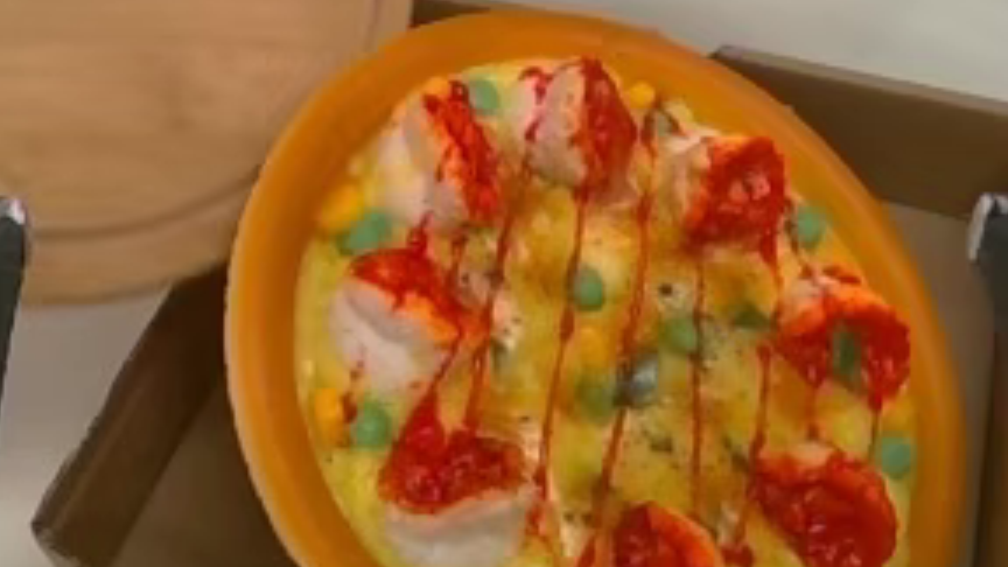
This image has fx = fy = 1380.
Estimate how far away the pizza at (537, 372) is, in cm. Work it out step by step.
Physical span: about 14.3 cm
Edges: (291, 349), (925, 409)
Apparent span = sqrt((925 - 291)^2 + (409 - 349)^2) = 637 px
Distance = focal length * physical span / apparent span = 1380 * 14.3 / 637 = 31.0 cm
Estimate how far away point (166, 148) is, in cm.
31.3
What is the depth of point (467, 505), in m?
0.27
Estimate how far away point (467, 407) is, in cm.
28.3
